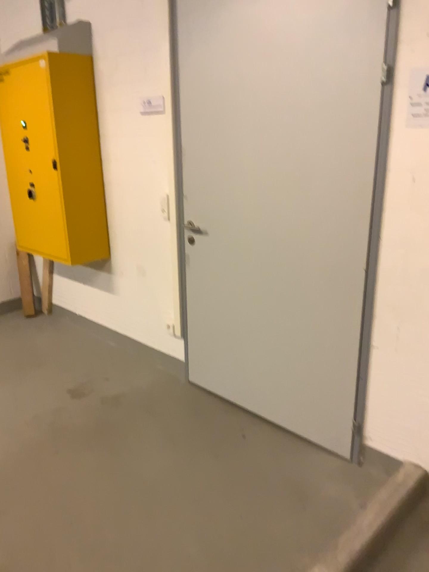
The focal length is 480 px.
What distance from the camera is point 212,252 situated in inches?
103

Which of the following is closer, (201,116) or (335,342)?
(335,342)

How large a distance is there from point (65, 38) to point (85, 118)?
48 cm

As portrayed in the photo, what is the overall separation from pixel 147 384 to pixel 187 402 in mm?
334

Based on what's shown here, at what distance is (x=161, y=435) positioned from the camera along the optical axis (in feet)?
8.18

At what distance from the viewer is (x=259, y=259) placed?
2389mm

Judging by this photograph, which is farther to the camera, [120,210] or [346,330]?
[120,210]

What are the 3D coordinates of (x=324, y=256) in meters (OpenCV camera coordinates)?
(0.49, -0.10, 2.12)

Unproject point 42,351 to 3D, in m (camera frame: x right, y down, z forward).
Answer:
(-1.27, 0.53, 3.52)

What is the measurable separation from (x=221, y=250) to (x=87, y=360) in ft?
4.65

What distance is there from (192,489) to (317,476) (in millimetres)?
574

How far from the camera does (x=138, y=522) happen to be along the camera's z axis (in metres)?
1.92

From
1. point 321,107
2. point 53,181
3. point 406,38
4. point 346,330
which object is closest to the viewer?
point 406,38

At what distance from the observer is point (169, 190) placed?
2.75 meters

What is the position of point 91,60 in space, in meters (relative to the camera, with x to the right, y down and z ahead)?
(-0.77, -1.38, 2.99)

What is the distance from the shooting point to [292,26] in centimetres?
198

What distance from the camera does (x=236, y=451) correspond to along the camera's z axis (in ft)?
7.75

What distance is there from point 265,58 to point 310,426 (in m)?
1.76

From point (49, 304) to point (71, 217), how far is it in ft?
4.33

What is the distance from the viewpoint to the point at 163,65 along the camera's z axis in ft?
8.42

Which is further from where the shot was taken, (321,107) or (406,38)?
(321,107)

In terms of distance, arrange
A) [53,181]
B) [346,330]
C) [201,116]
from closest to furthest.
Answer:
[346,330]
[201,116]
[53,181]

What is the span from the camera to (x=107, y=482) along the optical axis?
2.16 m
